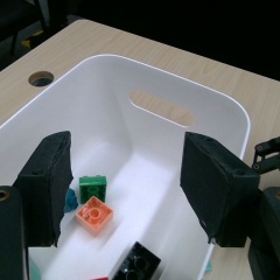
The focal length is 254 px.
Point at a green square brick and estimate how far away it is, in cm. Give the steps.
Pixel: (92, 188)
Edge pixels: (79, 189), (105, 189)
Span in the image = 105 - 79 = 26 px
Physical span ≈ 3.1 cm
Distance = focal length · physical span / span in the image = 254 · 3.1 / 26 = 30.3 cm
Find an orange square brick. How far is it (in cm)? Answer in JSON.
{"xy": [94, 214], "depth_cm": 29.8}
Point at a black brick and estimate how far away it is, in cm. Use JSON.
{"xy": [138, 264], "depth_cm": 25.9}
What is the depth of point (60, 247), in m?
0.29
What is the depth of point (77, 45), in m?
0.57
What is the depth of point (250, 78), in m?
0.50
